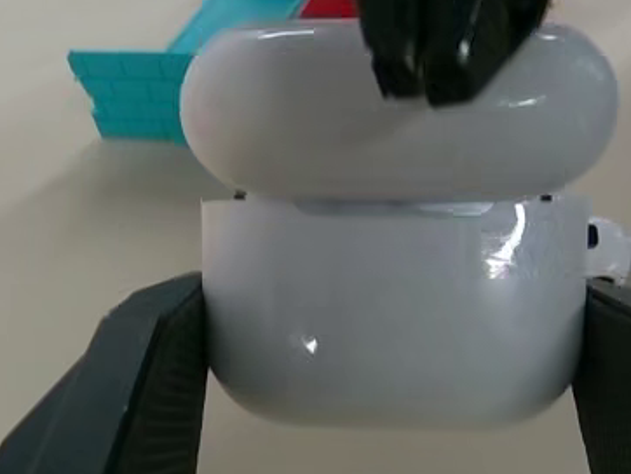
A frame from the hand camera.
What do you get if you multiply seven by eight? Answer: Seven times eight is fifty-six.
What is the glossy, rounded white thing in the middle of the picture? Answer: An earbud charging case
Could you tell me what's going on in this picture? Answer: Dark gripper fingers are around a glossy white case with its lid partly open, above a pale surface with a turquoise item and something red behind it.
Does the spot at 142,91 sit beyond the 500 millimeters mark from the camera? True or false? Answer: False
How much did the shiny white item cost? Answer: I can't tell its price from the photo.
